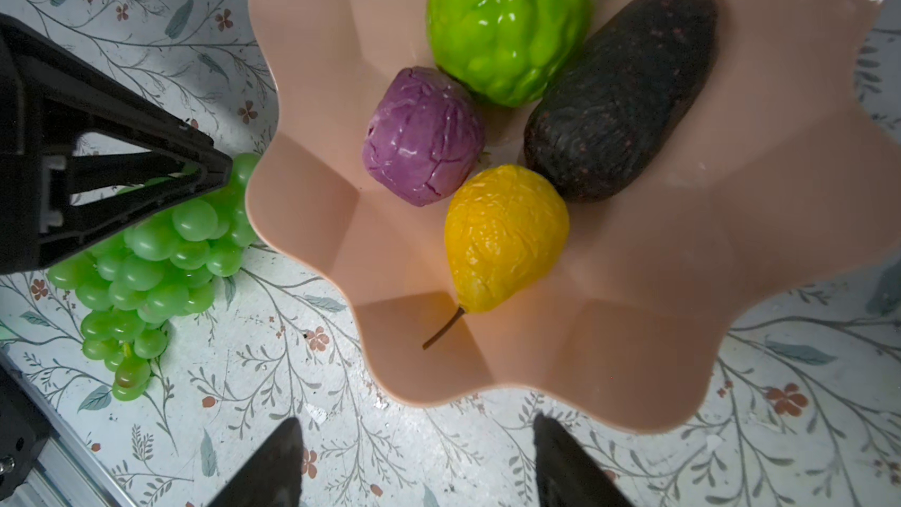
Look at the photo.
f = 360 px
Question: To push the purple ball at (427, 131) away from the dark avocado at (607, 115), which side of the purple ball at (427, 131) does my hand go on, left or right, from the camera's view?
Answer: right

Question: For someone standing behind the camera and looking the same way, is the dark avocado at (607, 115) to their right or left?
Answer: right

